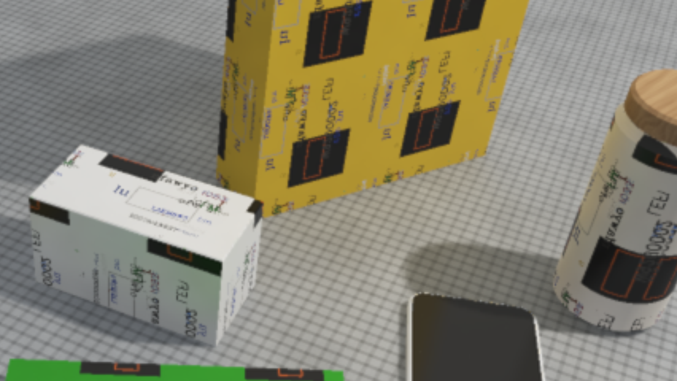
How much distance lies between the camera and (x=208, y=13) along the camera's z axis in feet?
2.93

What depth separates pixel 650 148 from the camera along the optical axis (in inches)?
21.47

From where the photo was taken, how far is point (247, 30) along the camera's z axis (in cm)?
60.0

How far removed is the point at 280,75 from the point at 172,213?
11.3 cm

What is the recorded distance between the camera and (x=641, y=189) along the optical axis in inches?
21.95

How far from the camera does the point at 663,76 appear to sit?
22.45 inches

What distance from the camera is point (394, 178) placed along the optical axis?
0.72 metres

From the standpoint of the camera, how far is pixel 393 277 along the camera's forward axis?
0.63 meters

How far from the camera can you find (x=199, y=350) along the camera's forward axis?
1.830ft

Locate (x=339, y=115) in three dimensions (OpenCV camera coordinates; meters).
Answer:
(0.000, -0.049, 0.646)

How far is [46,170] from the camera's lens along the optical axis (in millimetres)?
675

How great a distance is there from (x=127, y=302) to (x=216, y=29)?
1.217 ft

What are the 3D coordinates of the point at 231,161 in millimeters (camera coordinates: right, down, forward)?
(-73, -20, 664)

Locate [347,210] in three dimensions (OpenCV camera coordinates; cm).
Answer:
(0.5, 1.4, 68.4)
